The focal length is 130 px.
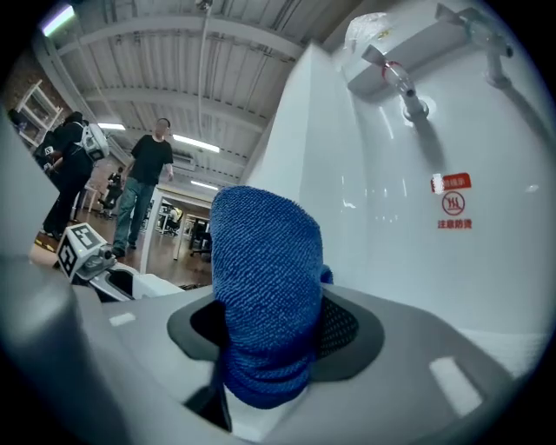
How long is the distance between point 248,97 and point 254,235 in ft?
9.885

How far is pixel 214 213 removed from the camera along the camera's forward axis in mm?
73

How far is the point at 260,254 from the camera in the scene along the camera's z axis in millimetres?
64

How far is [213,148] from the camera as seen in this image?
2968 mm

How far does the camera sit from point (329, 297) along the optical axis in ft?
0.236

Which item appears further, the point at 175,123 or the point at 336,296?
the point at 175,123

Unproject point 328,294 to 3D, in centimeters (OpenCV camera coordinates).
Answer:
(3.5, 4.9, 7.5)

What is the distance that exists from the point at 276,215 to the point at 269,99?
2.914 meters

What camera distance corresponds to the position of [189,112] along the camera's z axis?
7.073 ft

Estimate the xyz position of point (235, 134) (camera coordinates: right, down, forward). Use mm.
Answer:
(-968, -2076, 2830)

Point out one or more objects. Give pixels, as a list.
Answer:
- red label (451, 182)

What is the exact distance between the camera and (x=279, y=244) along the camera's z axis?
0.225 ft

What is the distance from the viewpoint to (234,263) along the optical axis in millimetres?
62

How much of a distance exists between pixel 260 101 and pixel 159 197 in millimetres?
2447

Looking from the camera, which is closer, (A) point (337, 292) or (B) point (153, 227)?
(A) point (337, 292)

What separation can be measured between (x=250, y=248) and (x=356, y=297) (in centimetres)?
7.0

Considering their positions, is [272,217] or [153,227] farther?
[153,227]

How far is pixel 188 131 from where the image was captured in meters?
2.748
